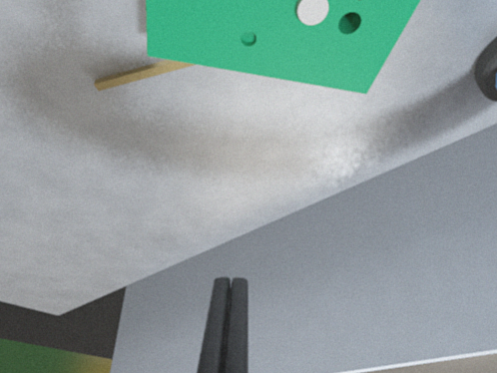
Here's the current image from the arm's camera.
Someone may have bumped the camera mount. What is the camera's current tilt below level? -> 38°.
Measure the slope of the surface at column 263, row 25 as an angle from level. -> 0°.
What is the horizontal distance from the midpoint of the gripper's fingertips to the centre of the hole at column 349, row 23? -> 3.3 inches.
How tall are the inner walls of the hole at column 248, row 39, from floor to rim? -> 0.2 inches.
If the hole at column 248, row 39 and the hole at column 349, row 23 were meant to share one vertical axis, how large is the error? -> 2.9 inches.
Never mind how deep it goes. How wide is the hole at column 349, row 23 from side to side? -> 0.6 inches.
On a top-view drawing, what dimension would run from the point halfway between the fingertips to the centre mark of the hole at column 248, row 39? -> 1.1 inches.
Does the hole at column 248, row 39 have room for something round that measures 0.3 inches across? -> Yes.
